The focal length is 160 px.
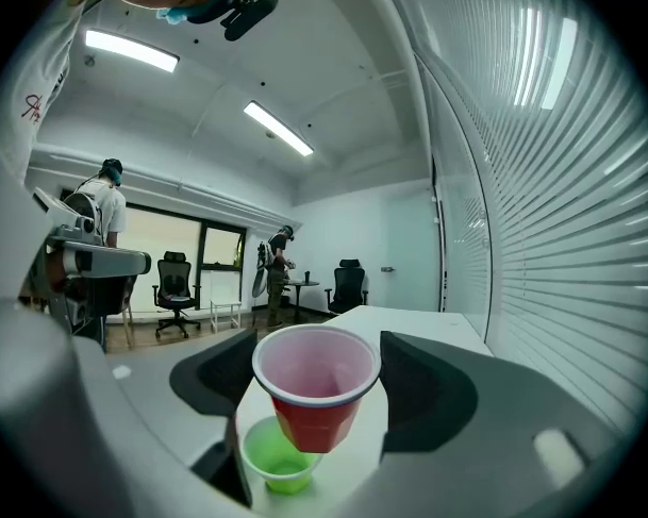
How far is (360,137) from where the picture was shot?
2666 millimetres

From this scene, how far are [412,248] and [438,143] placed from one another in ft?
5.393

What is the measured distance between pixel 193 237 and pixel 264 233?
1565 millimetres

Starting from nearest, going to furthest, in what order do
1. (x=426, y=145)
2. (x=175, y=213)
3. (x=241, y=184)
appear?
(x=426, y=145) < (x=175, y=213) < (x=241, y=184)

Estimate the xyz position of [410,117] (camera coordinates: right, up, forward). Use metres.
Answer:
(1.523, 2.435, 2.049)

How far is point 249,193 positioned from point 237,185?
30.0cm

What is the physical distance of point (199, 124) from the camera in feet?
5.539

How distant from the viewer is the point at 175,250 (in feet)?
7.491

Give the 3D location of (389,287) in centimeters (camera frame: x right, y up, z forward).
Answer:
(108.8, -47.6, 254.9)

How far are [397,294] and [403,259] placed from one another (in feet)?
1.881

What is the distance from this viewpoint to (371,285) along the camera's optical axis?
107.78 inches

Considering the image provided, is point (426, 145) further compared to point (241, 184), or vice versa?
point (241, 184)

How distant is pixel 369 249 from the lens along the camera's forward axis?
9.223ft

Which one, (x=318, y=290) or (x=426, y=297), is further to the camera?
(x=318, y=290)

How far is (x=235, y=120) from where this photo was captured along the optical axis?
6.655 ft

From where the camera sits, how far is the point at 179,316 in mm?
1748

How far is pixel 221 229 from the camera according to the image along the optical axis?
118.64 inches

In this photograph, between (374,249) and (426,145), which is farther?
(374,249)

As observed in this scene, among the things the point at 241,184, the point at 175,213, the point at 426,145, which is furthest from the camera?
the point at 241,184

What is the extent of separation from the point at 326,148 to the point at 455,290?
339.2 centimetres

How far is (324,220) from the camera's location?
3.458 meters

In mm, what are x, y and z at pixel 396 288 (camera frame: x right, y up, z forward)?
(1174, -486, 2486)

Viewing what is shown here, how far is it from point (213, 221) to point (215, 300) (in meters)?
1.632
